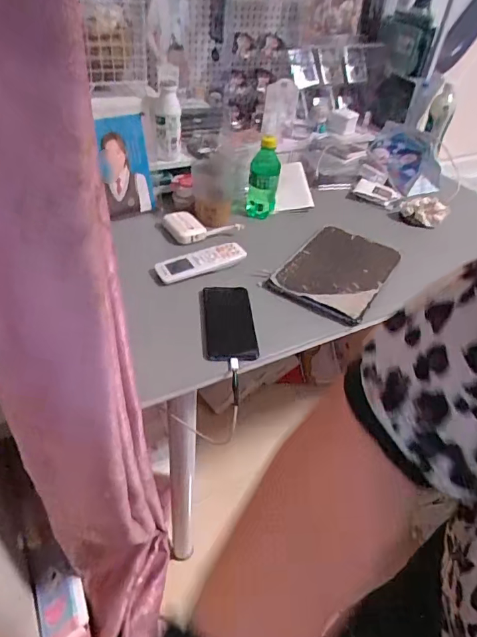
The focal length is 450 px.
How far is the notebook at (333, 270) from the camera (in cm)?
82.2
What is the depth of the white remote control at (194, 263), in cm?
78.5
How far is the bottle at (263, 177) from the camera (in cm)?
93.0
